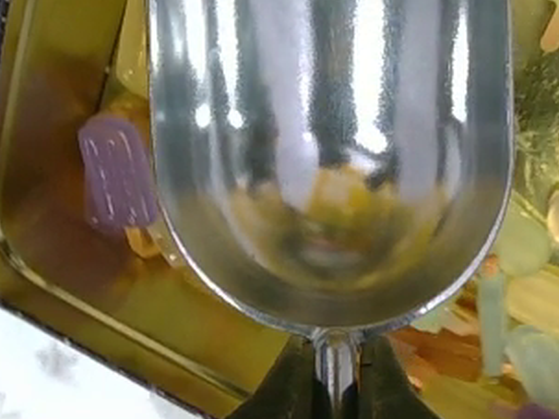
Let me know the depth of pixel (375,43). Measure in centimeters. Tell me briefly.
The depth of pixel (375,43) is 12.0 centimeters.
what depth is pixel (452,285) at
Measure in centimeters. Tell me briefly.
Looking through the camera, pixel (452,285) is about 11.4 centimeters away.
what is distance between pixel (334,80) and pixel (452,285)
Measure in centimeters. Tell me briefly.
A straight line from pixel (334,80) to pixel (452,285) would be 3.9 centimeters long.
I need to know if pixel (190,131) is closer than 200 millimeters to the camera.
Yes.
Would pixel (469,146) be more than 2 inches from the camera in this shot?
Yes.
